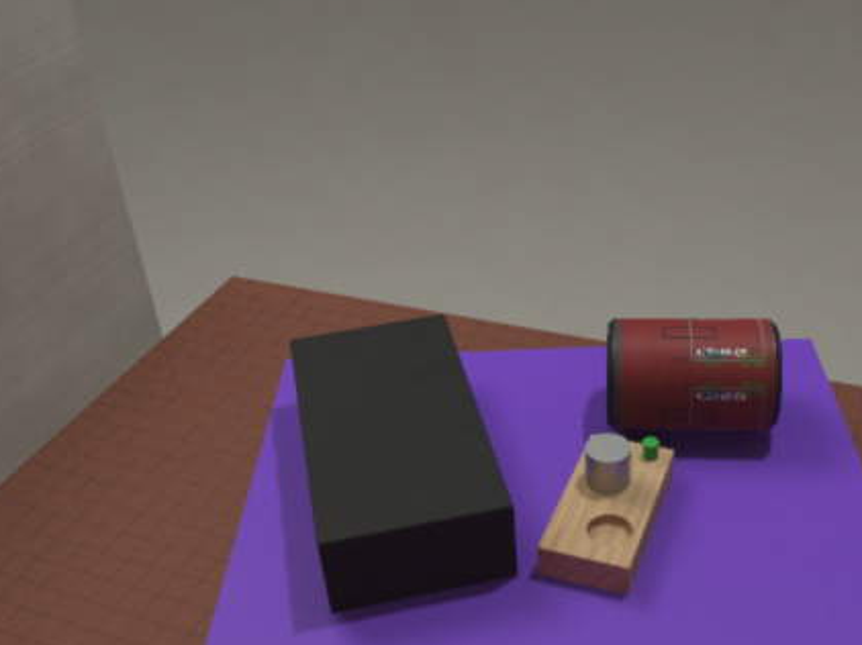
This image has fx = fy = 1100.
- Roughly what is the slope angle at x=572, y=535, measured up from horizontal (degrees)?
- 0°
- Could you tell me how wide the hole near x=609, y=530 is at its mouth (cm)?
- 2.7 centimetres
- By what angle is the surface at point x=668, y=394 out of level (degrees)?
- 76°
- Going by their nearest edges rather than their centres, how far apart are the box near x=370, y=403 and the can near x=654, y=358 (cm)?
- 8.5 centimetres
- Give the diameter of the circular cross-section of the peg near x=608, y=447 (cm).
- 2.7 centimetres
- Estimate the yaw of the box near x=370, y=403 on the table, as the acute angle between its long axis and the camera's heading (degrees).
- 7°
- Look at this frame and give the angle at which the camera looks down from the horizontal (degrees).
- 33°
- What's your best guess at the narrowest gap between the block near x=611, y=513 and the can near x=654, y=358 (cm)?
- 1.4 centimetres
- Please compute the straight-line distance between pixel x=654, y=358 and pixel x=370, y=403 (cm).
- 18.3 centimetres
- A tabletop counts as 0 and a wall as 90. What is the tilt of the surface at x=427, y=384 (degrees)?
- 0°
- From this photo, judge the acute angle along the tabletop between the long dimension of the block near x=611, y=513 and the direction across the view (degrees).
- 66°
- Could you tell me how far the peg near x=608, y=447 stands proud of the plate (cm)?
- 2.6 centimetres
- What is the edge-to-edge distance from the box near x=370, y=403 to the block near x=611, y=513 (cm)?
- 1.2 centimetres
